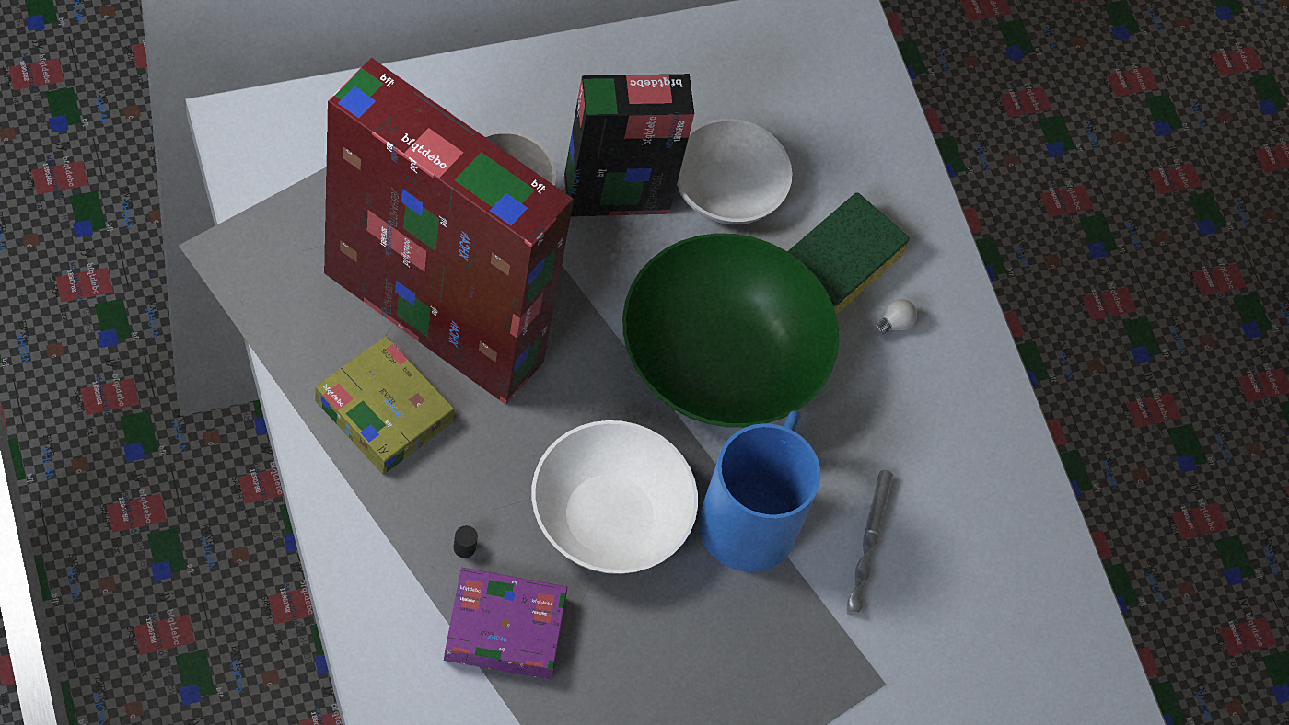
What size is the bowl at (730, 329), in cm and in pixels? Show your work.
Actual span ~ 17.6 cm
Endpoints: (655, 254), (805, 404)
Span in the image = sqrt((805 - 655)**2 + (404 - 254)**2) = 212 px
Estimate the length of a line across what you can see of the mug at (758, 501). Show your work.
Actual span ~ 12.8 cm
Endpoints: (736, 568), (786, 418)
Span in the image = sqrt((786 - 736)**2 + (568 - 418)**2) = 158 px
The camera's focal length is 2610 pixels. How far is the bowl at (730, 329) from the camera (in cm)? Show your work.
Distance from the camera = focal length * actual span / span in the image = 2610 * 17.6 / 212 = 216.7 cm
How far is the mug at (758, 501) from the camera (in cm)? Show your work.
Distance from the camera = focal length * actual span / span in the image = 2610 * 12.8 / 158 = 211.4 cm
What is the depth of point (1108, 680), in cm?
208.6
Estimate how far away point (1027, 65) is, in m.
3.44
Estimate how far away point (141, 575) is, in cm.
296.8
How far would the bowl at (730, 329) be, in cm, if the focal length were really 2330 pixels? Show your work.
Distance from the camera = focal length * actual span / span in the image = 2330 * 17.6 / 212 = 193.4 cm
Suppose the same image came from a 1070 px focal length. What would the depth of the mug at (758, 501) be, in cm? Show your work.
Distance from the camera = focal length * actual span / span in the image = 1070 * 12.8 / 158 = 86.7 cm
